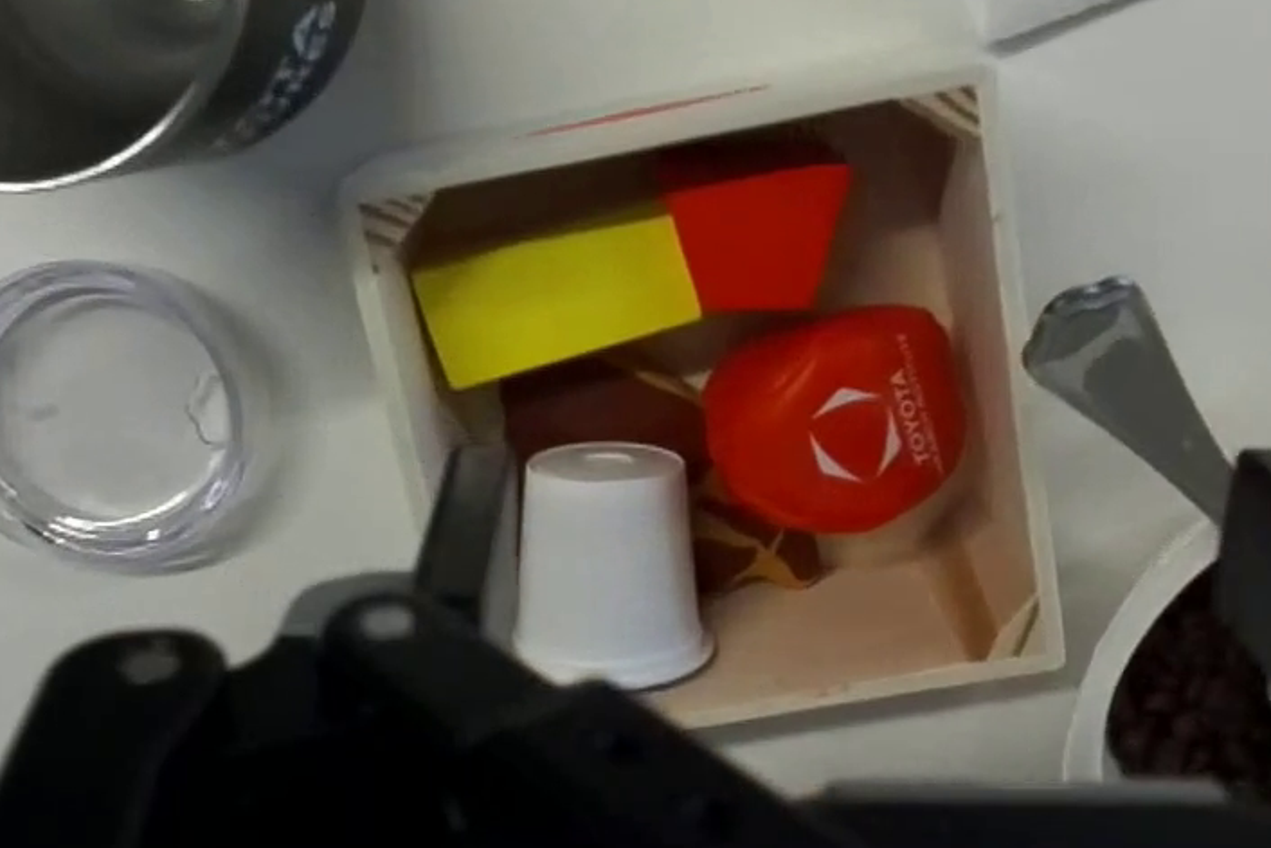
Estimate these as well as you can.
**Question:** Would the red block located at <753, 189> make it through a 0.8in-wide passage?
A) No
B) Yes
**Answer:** A

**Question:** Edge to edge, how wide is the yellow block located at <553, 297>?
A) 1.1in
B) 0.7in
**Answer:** A

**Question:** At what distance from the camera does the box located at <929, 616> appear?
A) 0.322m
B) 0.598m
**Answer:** A

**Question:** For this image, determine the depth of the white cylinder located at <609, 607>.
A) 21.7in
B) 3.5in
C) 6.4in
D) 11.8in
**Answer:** D

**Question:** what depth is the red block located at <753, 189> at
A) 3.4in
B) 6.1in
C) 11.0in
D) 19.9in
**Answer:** C

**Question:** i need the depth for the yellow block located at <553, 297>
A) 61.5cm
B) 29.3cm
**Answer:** B

